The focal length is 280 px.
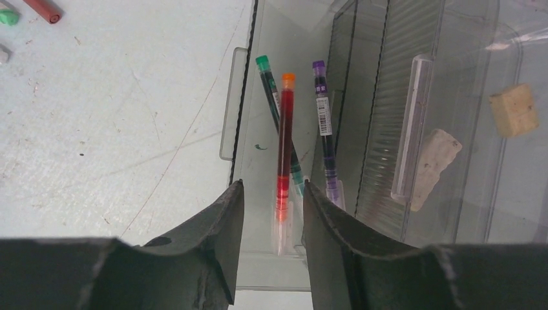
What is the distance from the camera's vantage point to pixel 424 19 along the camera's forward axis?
0.140 metres

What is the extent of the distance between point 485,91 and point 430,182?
0.081 m

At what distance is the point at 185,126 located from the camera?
267 millimetres

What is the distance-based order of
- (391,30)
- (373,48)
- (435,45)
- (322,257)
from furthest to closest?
1. (373,48)
2. (391,30)
3. (435,45)
4. (322,257)

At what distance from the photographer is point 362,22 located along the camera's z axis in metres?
0.223

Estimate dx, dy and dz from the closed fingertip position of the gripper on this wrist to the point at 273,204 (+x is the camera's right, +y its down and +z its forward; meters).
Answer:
(-0.002, 0.034, 0.139)

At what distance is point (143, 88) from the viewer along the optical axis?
25.7 cm

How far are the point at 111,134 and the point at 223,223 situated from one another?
21.7 centimetres

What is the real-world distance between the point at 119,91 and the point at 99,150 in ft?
0.189

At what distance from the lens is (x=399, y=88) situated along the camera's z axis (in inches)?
6.06

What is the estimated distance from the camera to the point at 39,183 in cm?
24.7

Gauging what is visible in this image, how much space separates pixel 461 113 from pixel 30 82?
1.128ft

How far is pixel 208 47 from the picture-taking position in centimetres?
26.4

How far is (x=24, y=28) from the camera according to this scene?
235 millimetres

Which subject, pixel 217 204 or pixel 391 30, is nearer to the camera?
pixel 217 204

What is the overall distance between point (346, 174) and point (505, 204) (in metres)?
0.127

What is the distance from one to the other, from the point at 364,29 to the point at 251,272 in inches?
7.91

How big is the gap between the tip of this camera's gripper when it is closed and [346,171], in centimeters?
8.5

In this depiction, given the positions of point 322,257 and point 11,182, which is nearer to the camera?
point 322,257

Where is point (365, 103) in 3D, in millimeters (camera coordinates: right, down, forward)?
(62, -36, 193)

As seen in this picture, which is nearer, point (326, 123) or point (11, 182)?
point (326, 123)

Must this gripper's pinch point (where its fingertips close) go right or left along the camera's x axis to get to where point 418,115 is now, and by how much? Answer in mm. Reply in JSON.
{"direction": "right", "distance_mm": 68}

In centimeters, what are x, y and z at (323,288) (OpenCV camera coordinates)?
(1.5, 4.2, 8.7)

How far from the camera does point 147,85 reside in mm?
257

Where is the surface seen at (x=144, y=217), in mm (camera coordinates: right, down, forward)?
(-127, 60, 267)

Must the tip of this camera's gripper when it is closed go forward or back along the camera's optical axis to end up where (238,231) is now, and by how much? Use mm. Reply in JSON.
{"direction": "back", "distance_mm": 31}

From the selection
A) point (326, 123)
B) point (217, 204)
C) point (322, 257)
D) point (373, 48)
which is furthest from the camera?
point (326, 123)
